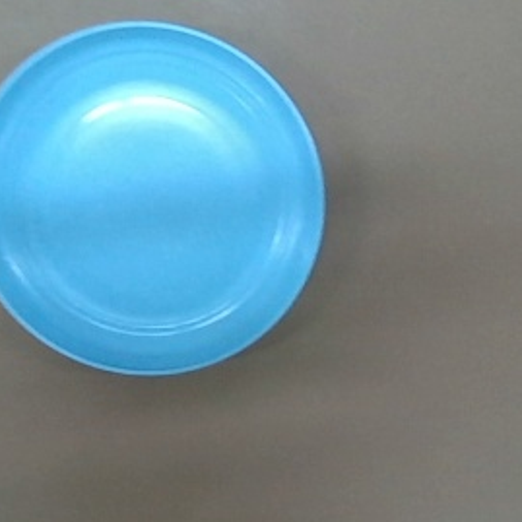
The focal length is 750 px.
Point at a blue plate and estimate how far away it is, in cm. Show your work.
Position in the image: (146, 200)
Endpoints: (143, 24), (143, 373)
Size in pixels = 373 - 24 = 349 px
True size ≈ 19.5 cm
Depth = focal length × true size / size in pixels = 750 × 19.5 / 349 = 41.9 cm
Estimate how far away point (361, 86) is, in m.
0.425
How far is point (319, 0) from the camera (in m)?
0.410
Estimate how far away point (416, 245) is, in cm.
45.7
